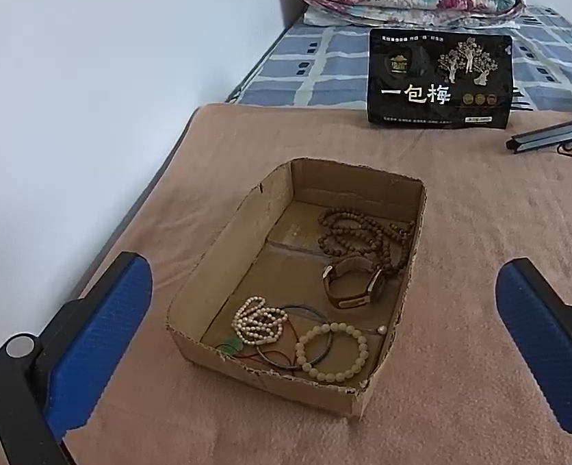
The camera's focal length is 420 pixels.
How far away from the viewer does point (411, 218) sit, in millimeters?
approx. 464 millimeters

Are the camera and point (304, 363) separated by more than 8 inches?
yes

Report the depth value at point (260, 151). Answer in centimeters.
approx. 62.4 centimeters

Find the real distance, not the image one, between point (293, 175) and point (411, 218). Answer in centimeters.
approx. 14.7 centimeters

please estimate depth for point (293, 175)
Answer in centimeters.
approx. 50.0 centimeters

